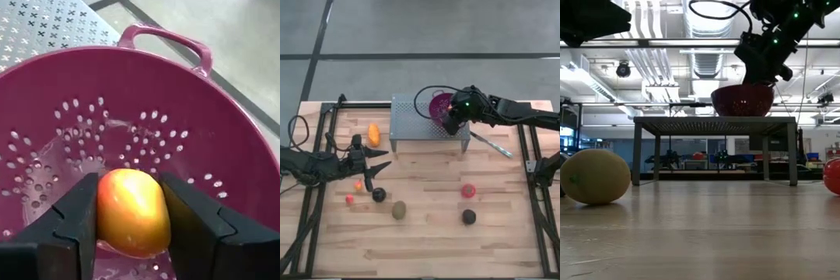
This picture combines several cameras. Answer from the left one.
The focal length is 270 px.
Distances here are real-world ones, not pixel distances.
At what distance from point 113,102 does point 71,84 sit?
0.088 feet

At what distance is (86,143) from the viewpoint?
164 mm

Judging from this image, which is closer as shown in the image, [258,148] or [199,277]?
[199,277]

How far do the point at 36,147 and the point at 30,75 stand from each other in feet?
0.135

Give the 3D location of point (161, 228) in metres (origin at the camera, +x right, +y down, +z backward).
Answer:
(0.007, 0.028, -0.086)

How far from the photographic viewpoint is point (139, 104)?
159 mm

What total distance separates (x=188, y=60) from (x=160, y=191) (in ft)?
5.587

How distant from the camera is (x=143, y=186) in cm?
9.1

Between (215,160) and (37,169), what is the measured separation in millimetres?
99

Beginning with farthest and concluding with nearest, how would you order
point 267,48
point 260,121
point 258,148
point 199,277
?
1. point 267,48
2. point 260,121
3. point 258,148
4. point 199,277

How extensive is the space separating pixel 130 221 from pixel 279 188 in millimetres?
75

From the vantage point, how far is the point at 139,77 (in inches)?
5.91

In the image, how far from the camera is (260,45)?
1898 mm

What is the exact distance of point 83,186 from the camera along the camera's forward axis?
0.090m

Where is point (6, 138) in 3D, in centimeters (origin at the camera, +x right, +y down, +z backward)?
(-6.9, -0.1, -13.2)

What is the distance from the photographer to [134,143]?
0.550 feet

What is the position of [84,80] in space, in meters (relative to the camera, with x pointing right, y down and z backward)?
(-0.031, -0.033, -0.148)

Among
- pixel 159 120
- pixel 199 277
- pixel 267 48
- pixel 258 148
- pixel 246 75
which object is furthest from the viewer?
pixel 267 48

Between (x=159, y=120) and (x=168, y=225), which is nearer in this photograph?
(x=168, y=225)

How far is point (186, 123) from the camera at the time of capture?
0.156 meters

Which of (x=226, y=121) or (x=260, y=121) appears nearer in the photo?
(x=226, y=121)

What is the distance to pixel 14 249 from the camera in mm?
33

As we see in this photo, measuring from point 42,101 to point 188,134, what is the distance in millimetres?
84
